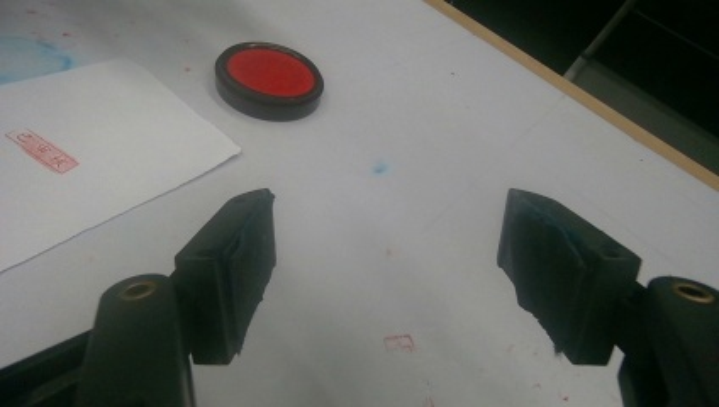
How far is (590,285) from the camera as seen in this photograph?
68mm

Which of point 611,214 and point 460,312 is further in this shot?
point 611,214

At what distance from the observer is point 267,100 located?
0.714 feet

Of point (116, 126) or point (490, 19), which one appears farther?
point (490, 19)

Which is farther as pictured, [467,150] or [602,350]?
[467,150]

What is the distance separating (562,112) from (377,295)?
28.9 centimetres

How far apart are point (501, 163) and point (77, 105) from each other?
26.3 cm

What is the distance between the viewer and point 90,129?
18.4cm

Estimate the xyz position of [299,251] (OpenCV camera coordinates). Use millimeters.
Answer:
(-28, 23, 174)

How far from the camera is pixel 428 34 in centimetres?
37.8

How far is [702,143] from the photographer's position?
1.272 metres

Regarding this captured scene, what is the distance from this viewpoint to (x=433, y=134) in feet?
0.873

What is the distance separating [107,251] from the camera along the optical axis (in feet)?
0.488

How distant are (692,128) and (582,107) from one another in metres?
1.309

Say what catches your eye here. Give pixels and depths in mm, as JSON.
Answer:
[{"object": "paper sheet", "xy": [102, 160], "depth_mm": 175}, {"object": "counter", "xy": [475, 109], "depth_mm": 307}]

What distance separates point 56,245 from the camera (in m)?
0.145

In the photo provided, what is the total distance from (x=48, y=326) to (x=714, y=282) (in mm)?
371

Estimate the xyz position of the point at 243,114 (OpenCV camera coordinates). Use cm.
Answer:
(-7.0, -5.4, 22.3)
